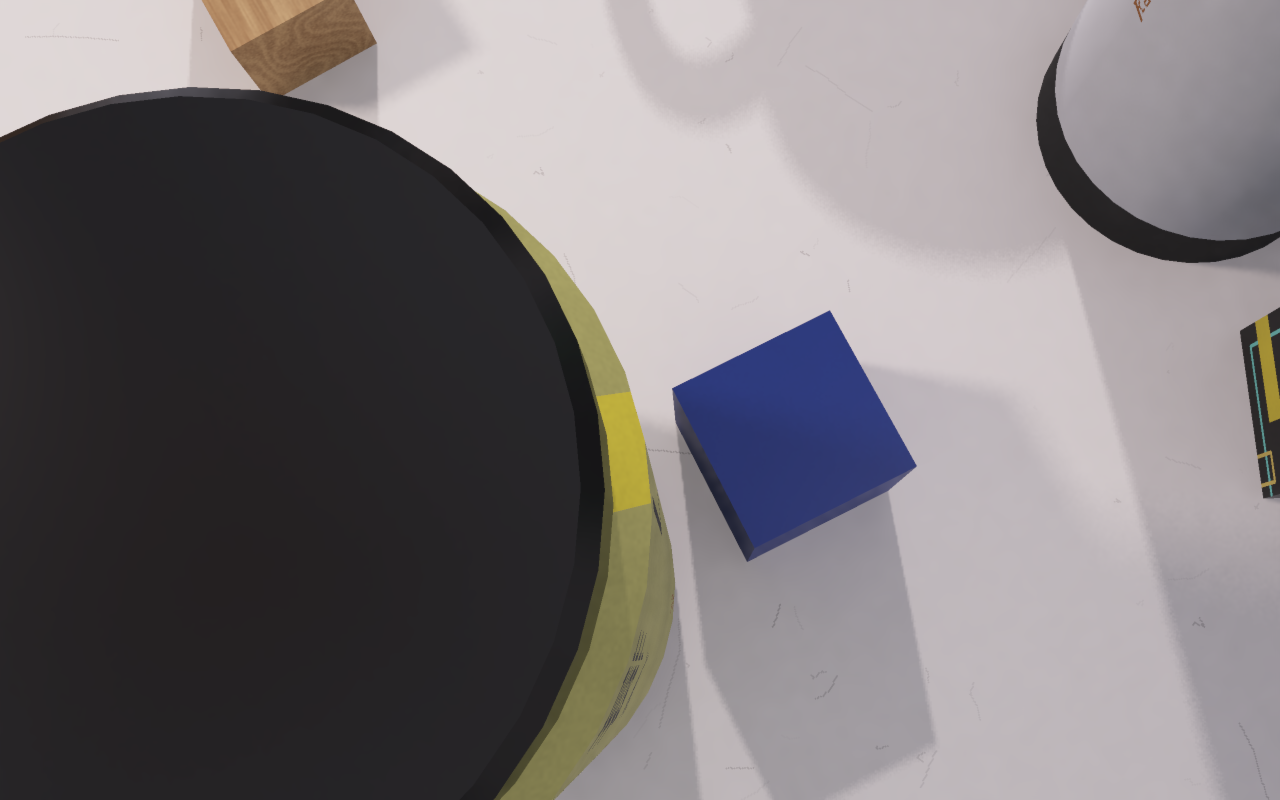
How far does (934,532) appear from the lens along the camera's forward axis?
0.827 feet

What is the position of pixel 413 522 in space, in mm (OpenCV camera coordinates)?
(-20, 11, 104)

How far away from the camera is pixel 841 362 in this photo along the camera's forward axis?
8.88 inches

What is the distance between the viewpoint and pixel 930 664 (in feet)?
0.808

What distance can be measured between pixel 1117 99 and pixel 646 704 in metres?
0.154

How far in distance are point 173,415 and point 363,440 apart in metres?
0.018

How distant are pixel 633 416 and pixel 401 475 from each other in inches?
1.15

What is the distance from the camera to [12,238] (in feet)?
0.367

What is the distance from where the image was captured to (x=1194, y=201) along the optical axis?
9.16 inches

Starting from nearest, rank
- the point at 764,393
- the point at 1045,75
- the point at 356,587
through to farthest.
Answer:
the point at 356,587 → the point at 764,393 → the point at 1045,75

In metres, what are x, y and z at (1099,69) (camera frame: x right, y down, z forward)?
(0.090, -0.065, 0.230)

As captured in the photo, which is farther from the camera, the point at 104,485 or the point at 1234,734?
the point at 1234,734

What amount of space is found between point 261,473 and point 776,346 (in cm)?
13.7

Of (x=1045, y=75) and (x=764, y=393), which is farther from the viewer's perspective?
(x=1045, y=75)

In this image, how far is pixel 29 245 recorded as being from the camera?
0.112 m

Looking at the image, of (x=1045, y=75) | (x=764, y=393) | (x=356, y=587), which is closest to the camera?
(x=356, y=587)

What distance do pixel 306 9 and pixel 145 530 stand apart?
0.605 feet

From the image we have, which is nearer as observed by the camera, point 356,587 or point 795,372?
point 356,587

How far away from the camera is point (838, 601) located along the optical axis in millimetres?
250

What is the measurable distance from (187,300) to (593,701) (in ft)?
0.182

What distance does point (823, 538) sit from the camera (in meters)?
0.253

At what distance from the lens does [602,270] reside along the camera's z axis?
268mm

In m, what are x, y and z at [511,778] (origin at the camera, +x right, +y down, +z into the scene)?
(-0.011, 0.034, 0.104)
